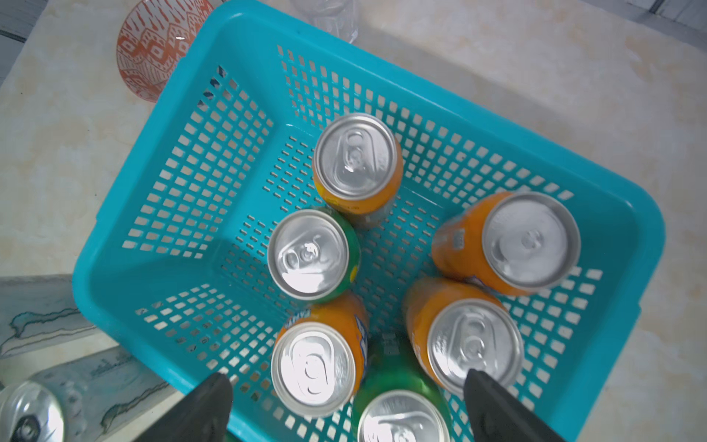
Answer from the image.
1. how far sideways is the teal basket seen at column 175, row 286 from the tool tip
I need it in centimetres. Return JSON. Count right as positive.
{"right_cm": -16.7}
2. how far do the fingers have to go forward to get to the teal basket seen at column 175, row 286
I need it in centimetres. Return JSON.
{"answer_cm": 12.7}
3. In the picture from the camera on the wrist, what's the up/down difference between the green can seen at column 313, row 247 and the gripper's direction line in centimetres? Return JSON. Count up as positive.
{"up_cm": 0.6}
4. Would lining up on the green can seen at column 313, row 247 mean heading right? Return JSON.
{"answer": false}
